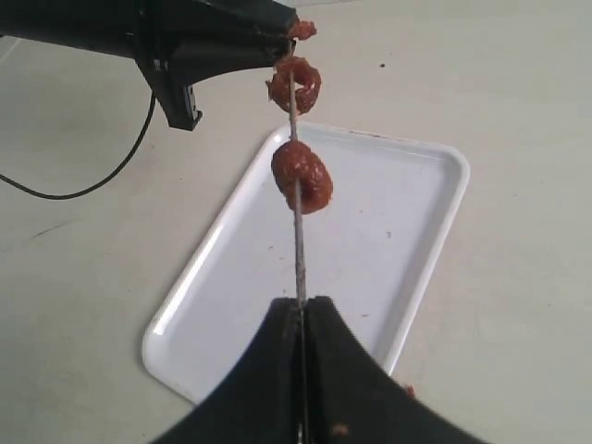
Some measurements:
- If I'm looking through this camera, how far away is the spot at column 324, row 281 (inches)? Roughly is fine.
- 14 inches
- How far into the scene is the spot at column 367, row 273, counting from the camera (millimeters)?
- 343 millimeters
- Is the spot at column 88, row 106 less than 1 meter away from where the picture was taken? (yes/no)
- Yes
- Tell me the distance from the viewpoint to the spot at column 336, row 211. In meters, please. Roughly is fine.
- 0.38 meters
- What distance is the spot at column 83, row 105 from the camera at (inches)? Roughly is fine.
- 24 inches
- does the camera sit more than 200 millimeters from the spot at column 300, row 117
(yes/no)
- Yes
